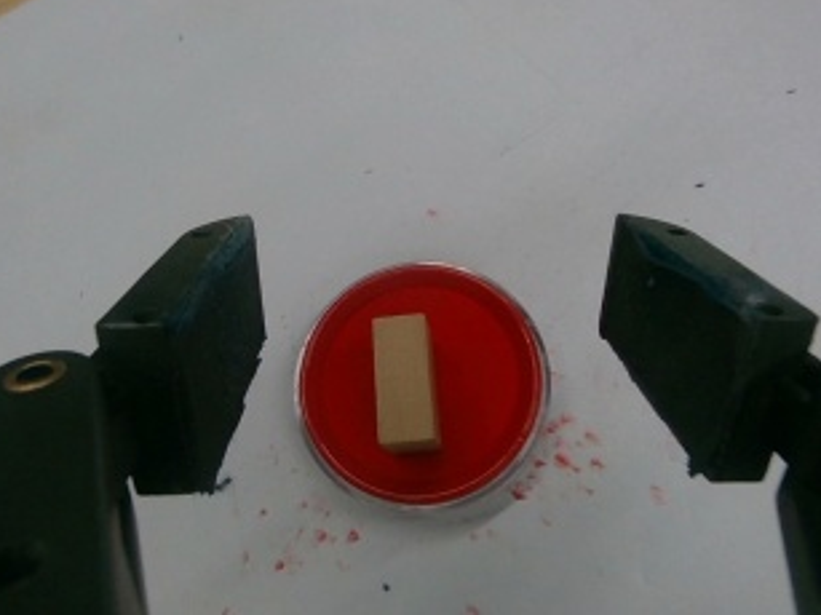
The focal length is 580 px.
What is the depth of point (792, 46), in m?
0.223
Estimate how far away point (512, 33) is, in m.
0.246
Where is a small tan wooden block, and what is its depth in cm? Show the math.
Position in the image: (407, 381)
Endpoints: (398, 317), (410, 450)
Apparent span = √((410 - 398)² + (450 - 317)²) = 134 px
Real span ≈ 4.0 cm
Depth = focal length · real span / apparent span = 580 · 4.0 / 134 = 17.3 cm
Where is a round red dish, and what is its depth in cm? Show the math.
Position in the image: (485, 375)
Endpoints: (305, 345), (538, 423)
Apparent span = √((538 - 305)² + (423 - 345)²) = 246 px
Real span ≈ 7.8 cm
Depth = focal length · real span / apparent span = 580 · 7.8 / 246 = 18.4 cm
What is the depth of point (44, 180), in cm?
25.5
